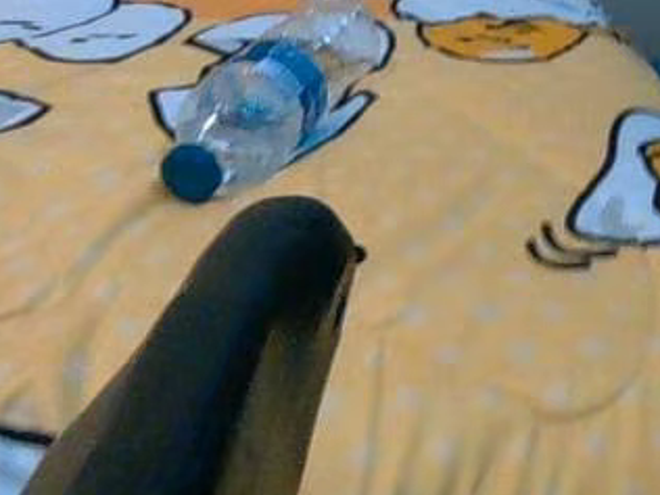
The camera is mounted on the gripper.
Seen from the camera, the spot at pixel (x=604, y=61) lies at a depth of 61.0 cm.
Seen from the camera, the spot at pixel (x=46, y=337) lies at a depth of 37.3 cm.
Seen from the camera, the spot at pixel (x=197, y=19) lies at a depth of 67.5 cm.
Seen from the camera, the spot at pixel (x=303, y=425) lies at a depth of 9.2 cm.
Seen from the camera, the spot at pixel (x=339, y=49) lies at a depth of 61.6 cm.
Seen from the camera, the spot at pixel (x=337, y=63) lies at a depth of 59.2 cm.
